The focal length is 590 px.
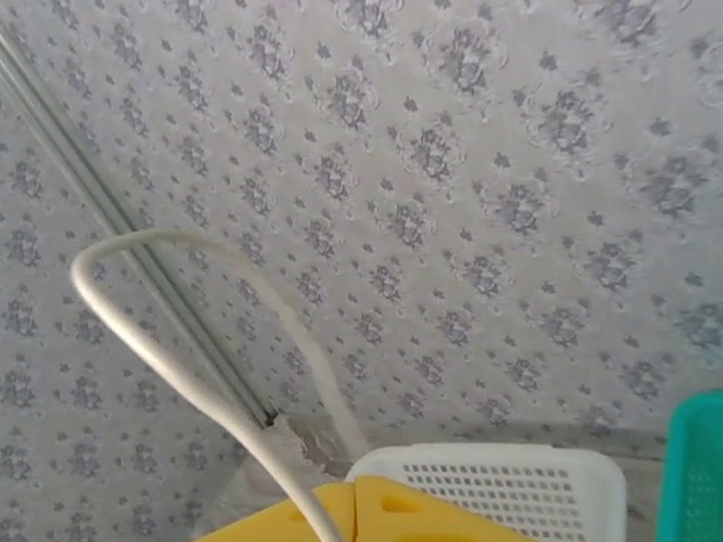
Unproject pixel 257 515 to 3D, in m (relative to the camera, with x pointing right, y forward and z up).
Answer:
(-0.014, 0.077, -0.033)

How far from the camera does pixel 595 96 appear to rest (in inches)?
16.02

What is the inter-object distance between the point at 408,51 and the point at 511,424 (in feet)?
1.416

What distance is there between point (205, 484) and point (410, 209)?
58.2 cm

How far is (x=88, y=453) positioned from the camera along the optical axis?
747 millimetres

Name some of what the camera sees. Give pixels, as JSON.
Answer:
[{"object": "white cable", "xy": [151, 238]}]

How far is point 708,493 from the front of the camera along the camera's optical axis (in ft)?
1.526

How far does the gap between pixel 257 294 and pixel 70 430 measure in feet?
0.971

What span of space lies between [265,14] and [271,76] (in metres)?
0.056

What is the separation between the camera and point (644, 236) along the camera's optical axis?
45.2cm

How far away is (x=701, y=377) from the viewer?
50.4 cm

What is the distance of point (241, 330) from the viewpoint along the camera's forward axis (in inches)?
33.54

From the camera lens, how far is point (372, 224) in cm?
58.7

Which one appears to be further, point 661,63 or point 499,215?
point 499,215

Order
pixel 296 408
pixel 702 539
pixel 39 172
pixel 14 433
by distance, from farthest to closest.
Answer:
pixel 296 408
pixel 39 172
pixel 14 433
pixel 702 539

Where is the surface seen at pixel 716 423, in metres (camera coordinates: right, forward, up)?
(0.291, 0.478, -0.125)

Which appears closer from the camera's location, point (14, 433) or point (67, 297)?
point (14, 433)

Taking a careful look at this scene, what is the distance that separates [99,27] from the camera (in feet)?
1.991
